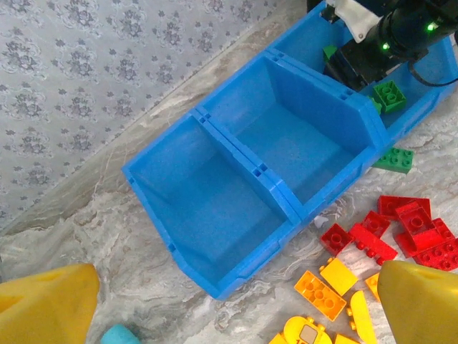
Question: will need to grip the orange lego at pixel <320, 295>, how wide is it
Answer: 3.1 centimeters

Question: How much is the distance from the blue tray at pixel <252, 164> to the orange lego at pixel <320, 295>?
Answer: 20.5 centimeters

